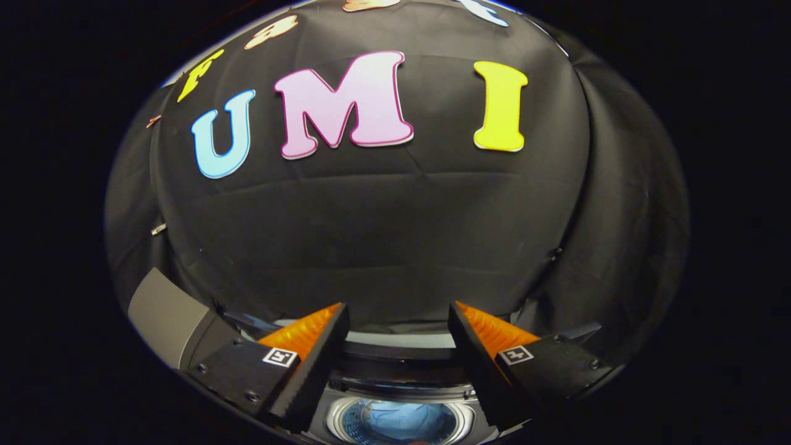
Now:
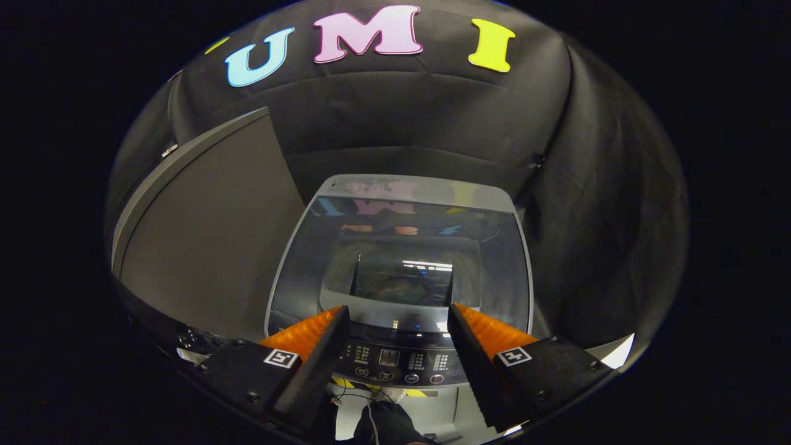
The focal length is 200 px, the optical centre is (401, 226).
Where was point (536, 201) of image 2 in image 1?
[549, 298]
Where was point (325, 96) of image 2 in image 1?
[301, 208]
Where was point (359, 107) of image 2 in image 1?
[344, 225]
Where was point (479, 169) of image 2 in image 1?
[489, 279]
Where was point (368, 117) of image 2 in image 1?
[355, 237]
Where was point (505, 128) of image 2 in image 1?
[520, 229]
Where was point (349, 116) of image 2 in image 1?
[333, 235]
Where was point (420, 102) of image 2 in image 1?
[417, 216]
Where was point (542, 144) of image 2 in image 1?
[558, 233]
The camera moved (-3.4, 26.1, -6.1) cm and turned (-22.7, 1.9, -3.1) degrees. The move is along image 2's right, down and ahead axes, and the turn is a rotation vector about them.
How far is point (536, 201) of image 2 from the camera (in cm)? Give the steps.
Same point in image 1: (549, 298)
Lens distortion: too large to triangulate
Depth by eye ≈ 82.0 cm
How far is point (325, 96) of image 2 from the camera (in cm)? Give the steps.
Same point in image 1: (301, 208)
Lens distortion: too large to triangulate
Depth by eye ≈ 53.4 cm
